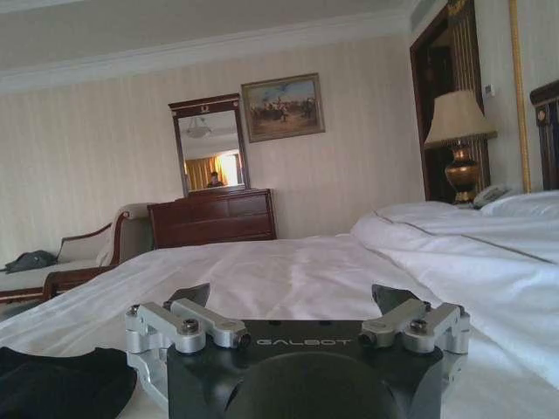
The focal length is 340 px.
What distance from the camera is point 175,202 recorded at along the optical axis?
318.6cm

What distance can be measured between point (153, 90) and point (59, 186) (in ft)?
4.79

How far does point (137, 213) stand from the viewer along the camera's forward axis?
10.010 ft

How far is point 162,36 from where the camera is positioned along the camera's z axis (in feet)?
10.81

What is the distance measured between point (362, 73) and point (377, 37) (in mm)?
388

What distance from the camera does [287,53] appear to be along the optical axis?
3495mm

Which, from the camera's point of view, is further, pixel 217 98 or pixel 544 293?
pixel 217 98

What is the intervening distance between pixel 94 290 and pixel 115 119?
3.06m

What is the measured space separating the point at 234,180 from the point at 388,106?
174.9cm

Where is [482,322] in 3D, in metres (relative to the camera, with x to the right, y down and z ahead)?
(0.290, 0.155, 0.476)

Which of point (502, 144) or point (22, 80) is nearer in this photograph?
point (502, 144)

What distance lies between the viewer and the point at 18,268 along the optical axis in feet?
11.09

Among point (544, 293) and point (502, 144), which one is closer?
point (544, 293)

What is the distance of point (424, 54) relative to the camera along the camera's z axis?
3237 millimetres

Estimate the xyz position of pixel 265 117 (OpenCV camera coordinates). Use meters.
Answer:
(-0.101, -0.980, 3.541)

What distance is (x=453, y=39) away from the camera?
2520 millimetres

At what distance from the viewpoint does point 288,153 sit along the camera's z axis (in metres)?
3.56

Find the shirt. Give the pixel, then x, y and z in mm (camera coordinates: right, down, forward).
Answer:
(61,385), at (-236, 192, 374)
